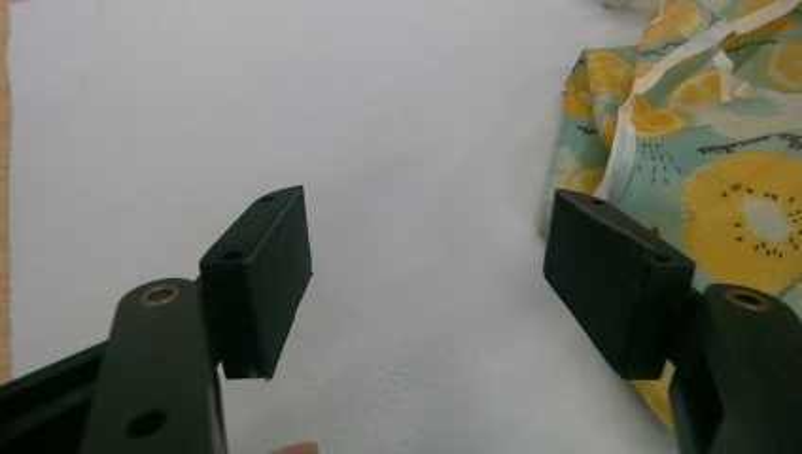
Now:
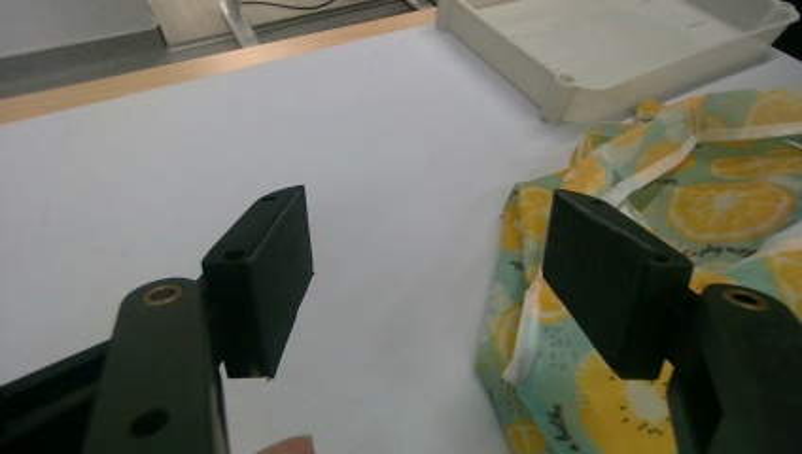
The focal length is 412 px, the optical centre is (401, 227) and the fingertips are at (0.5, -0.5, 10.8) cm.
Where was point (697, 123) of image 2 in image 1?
out of view
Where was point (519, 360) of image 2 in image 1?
[611, 179]
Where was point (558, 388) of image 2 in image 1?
[659, 206]
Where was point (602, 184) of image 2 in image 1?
[697, 24]
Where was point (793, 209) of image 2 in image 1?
out of view
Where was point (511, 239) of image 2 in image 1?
[577, 107]
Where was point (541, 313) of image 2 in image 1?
[637, 132]
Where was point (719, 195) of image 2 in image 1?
out of view
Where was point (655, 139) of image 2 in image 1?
out of view
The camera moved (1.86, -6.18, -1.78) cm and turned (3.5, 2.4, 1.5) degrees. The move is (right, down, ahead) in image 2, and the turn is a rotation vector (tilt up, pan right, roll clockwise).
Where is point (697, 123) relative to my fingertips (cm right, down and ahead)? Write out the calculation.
Match in image 1: out of view, so can't triangulate
Estimated depth ≈ 25.0 cm
Right of the camera ≈ 18.2 cm
Down from the camera ≈ -6.4 cm
Offset = (right, down, depth) - fingertips = (18.2, -6.4, 25.0) - (0.5, -0.5, 10.8) = (17.7, -5.9, 14.2) cm
Is that point where the fingertips would close? no
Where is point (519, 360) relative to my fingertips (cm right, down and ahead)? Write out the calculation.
Match in image 1: (611, 179)
Lens distortion: small
Without the rotation = (611, 179) rotated by (-3.5, -2.4, -1.5) degrees = (588, 200)
Parallax in y = 200 - 360 = -160 px
Pixels from centre = 200 - 227 = -27 px
Depth = (focal length · move down - pixels from centre · move ahead) / parallax = (412 · (-6.18) - (-27) · (-1.78)) / (-160) = (-2546.16 - 48.06) / (-160) = -2594.22 / (-160) = 16.2 cm
Right of the camera = (x - centre x) · depth / focal length = (519 - 401) · 16.2 / 412 = 4.6 cm
Down from the camera = (y - centre y) · depth / focal length = (360 - 227) · 16.2 / 412 = 5.2 cm
Offset = (right, down, depth) - fingertips = (4.6, 5.2, 16.2) - (0.5, -0.5, 10.8) = (4.1, 5.7, 5.4) cm
Is that point where the fingertips would close? no
